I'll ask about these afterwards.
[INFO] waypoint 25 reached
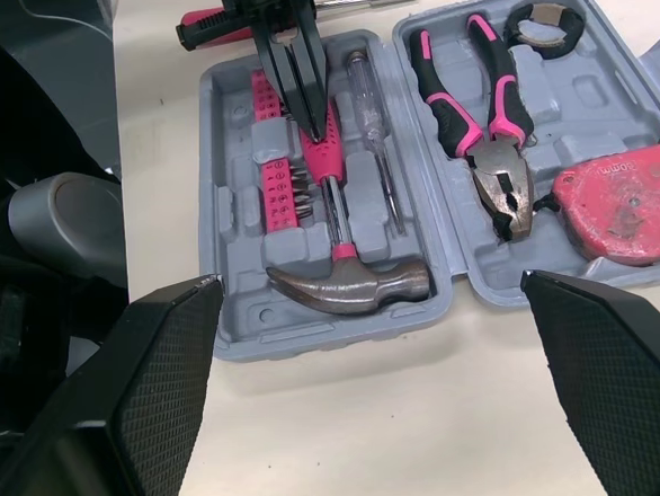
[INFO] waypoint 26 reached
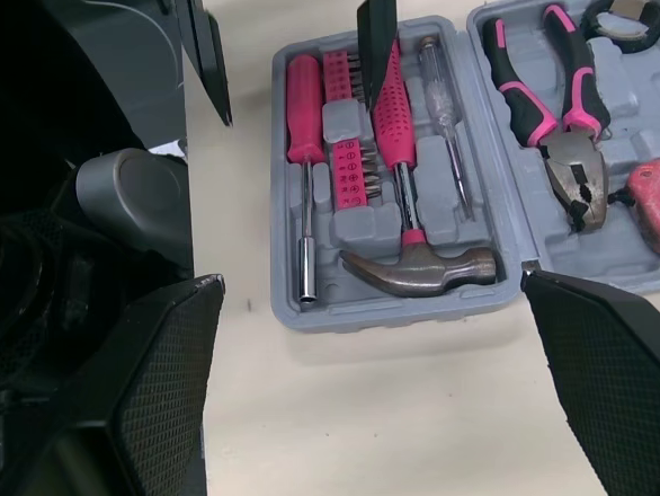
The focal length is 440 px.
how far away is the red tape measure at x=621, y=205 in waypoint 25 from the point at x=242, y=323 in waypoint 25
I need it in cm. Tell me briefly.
19.6 centimetres or so.

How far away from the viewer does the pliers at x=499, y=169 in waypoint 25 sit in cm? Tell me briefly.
The camera is 22.4 centimetres from the pliers at x=499, y=169 in waypoint 25.

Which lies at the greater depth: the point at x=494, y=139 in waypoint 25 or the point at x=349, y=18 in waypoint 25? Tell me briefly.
That would be the point at x=349, y=18 in waypoint 25.

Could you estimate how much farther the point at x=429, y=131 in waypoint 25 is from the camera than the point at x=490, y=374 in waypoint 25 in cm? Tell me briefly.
About 3.8 centimetres further away.

